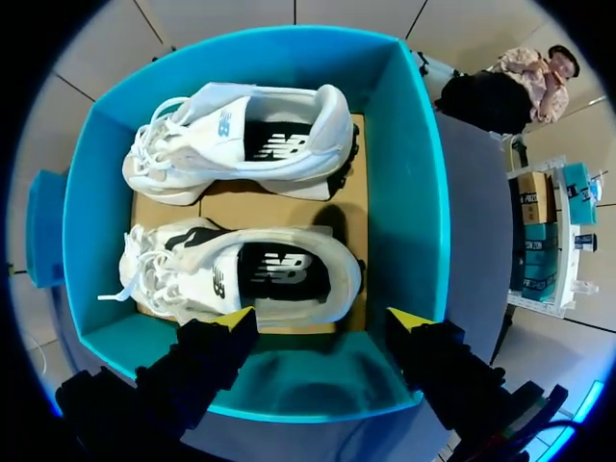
[request] Which of these two is further from the camera: the spot at x=375, y=99, the spot at x=175, y=206? Reply in plain English.
[reply] Comparing the spot at x=175, y=206 and the spot at x=375, y=99, the more distant object is the spot at x=175, y=206.
[request] I need to know which is nearer the camera, the spot at x=183, y=166 or the spot at x=372, y=112. Reply in plain English.
[reply] Out of the spot at x=183, y=166 and the spot at x=372, y=112, closest to the camera is the spot at x=183, y=166.
[request] how far away is the spot at x=183, y=166 from the spot at x=375, y=99
In cm, please. Reply in plain English.
[reply] Straight-line distance, the spot at x=375, y=99 to the spot at x=183, y=166: 20.2 cm.
[request] For the spot at x=264, y=84 and the spot at x=322, y=62, whose distance to the camera is larger? Reply in plain English.
[reply] As for the spot at x=264, y=84 and the spot at x=322, y=62, the farther away is the spot at x=264, y=84.
